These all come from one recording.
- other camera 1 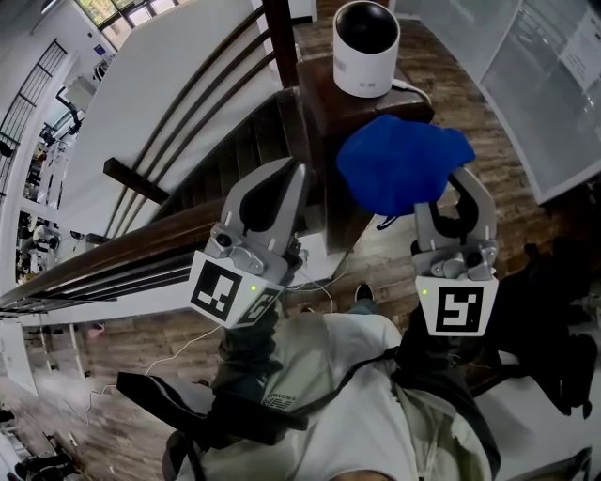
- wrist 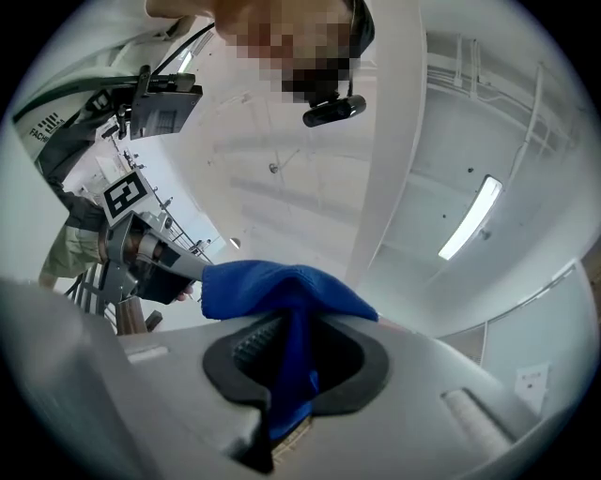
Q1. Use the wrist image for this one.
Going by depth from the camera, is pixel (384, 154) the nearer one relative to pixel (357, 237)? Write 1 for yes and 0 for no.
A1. 1

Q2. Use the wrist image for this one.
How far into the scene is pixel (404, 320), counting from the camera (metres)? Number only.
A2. 2.00

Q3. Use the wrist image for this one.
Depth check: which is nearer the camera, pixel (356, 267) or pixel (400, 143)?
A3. pixel (400, 143)

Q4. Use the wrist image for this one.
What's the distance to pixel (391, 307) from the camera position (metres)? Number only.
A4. 2.24

